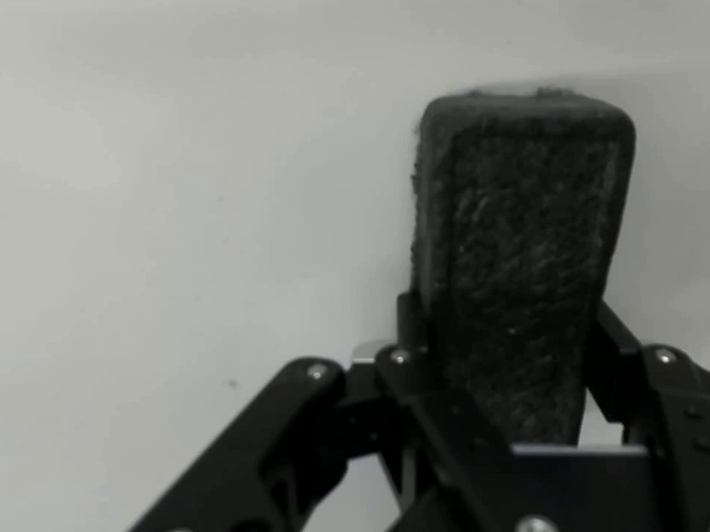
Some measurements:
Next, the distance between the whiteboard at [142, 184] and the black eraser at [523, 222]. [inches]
About 4.3 inches, straight-line.
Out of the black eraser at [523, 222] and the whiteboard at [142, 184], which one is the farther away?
The whiteboard lies farther out.
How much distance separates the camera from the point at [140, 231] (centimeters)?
About 16.9 centimeters.
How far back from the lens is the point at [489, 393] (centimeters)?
Maybe 15.2 centimeters.
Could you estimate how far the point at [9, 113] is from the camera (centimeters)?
About 15.4 centimeters from the camera.
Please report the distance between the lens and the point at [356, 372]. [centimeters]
Roughly 12.6 centimeters from the viewpoint.
